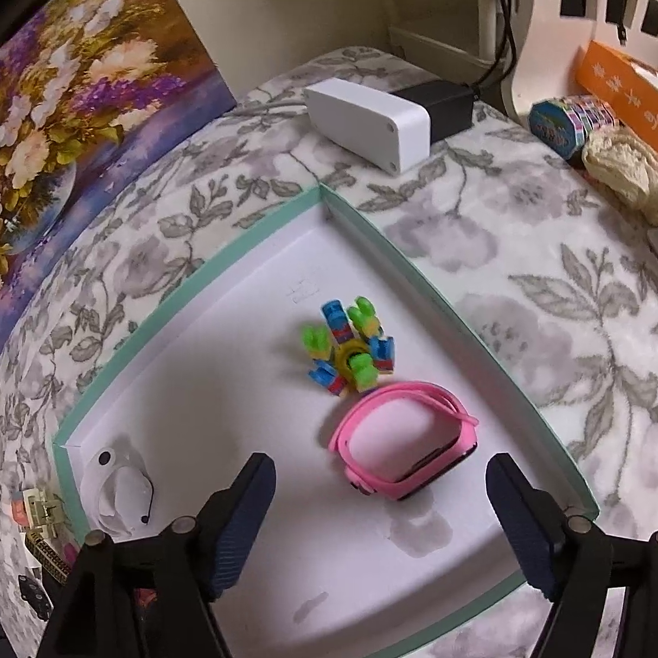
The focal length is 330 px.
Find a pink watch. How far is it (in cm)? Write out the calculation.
Location: (447, 456)
Endpoints: (345, 475), (456, 398)
Size in the image = √((456 - 345)² + (475 - 398)²) = 135 px
Real size ≈ 6.1 cm
Distance from the camera = focal length × real size / size in the image = 330 × 6.1 / 135 = 14.9 cm
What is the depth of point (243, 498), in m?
0.084
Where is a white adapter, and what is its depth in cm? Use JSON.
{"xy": [384, 128], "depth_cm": 17.0}
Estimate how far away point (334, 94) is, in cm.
17.9
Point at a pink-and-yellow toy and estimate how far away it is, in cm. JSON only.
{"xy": [357, 363], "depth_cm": 13.0}
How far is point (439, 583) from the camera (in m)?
0.140
